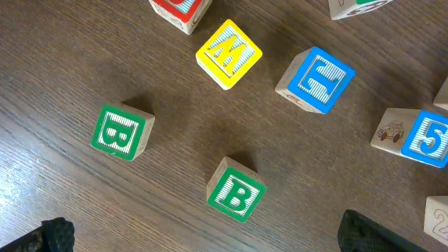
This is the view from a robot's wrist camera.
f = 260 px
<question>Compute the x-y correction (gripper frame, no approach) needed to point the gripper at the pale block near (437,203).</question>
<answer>17.6 cm right; 5.0 cm down</answer>
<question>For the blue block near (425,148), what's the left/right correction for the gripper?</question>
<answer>14.2 cm right</answer>
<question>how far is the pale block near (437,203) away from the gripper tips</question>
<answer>19.8 cm</answer>
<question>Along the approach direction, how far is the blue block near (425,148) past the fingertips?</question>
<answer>6.8 cm</answer>
